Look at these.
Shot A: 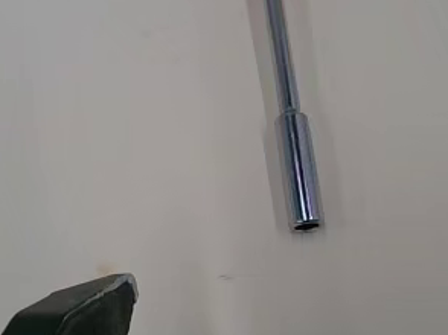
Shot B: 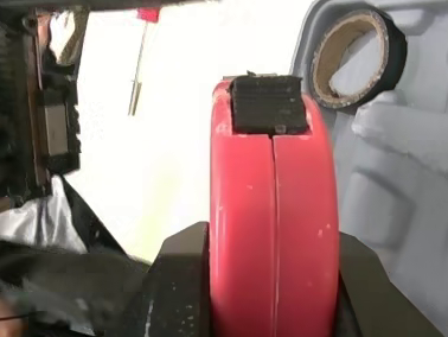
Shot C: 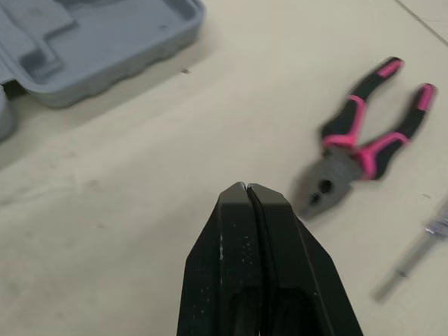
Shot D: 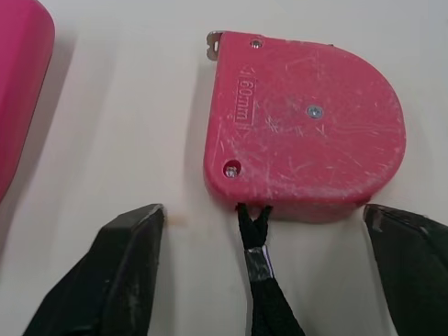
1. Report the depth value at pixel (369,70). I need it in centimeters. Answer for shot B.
About 18.7 centimetres
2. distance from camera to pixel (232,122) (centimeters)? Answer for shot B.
About 7.7 centimetres
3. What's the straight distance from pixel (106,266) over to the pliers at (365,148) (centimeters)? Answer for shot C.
About 15.9 centimetres
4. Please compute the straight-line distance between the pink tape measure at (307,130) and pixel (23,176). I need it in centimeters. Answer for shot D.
About 8.5 centimetres
